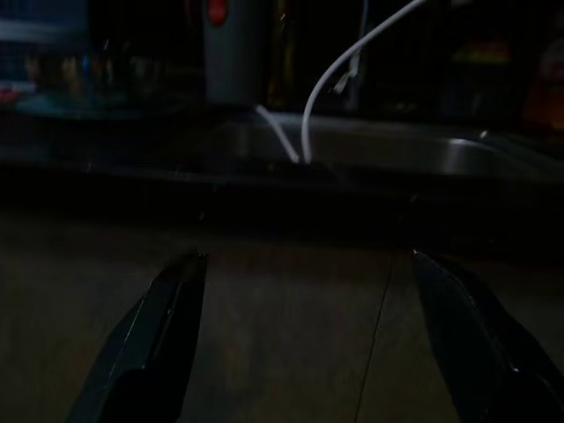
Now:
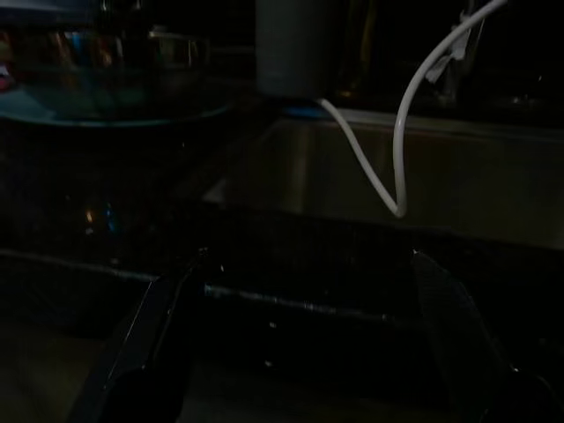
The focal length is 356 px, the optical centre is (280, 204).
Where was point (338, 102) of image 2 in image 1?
[271, 108]
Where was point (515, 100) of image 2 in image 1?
[399, 106]
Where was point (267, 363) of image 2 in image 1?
[201, 214]
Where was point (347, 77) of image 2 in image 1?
[276, 90]
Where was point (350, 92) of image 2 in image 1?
[280, 102]
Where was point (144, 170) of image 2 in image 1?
[130, 140]
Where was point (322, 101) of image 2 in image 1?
[257, 106]
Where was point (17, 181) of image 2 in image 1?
[58, 144]
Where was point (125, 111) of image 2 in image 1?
[114, 109]
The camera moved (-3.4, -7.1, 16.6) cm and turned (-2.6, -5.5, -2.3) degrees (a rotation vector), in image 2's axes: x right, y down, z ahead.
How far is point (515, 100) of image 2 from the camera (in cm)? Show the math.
In image 1: (399, 106)
Lens distortion: small
With the camera's turn undone = (399, 106) rotated by (2.6, 5.5, 2.3) degrees = (445, 90)
Parallax in x = 445 - 515 = -70 px
Pixels from centre = 445 - 280 = 165 px
Depth = (focal length * move right - pixels from centre * move ahead) / parallax = (356 * (-3.4) - 165 * 16.6) / (-70) = (-1210.4 - 2739) / (-70) = -3949.4 / (-70) = 56.4 cm
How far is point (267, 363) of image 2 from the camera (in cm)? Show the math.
In image 1: (201, 214)
Lens distortion: small
With the camera's turn undone = (201, 214) rotated by (2.6, 5.5, 2.3) degrees = (236, 195)
Parallax in y = 195 - 363 = -168 px
Pixels from centre = 195 - 204 = -9 px
Depth = (focal length * move down - pixels from centre * move ahead) / parallax = (356 * (-7.1) - (-9) * 16.6) / (-168) = (-2527.6 - (-149.4)) / (-168) = -2378.2 / (-168) = 14.2 cm
